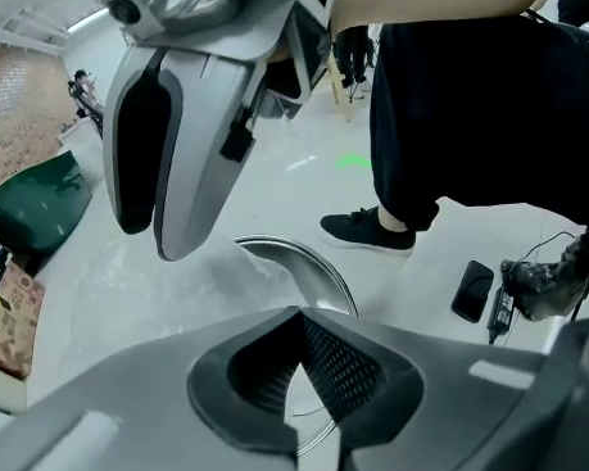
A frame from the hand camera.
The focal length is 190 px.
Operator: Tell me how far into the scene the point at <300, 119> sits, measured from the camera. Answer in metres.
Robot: 1.342 metres
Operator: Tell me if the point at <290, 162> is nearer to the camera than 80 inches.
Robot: Yes
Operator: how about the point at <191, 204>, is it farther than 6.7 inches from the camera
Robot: No
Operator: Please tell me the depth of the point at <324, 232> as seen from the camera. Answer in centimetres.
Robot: 57.7 centimetres
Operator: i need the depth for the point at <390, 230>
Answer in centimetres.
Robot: 46.0 centimetres
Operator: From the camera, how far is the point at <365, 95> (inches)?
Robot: 60.1 inches
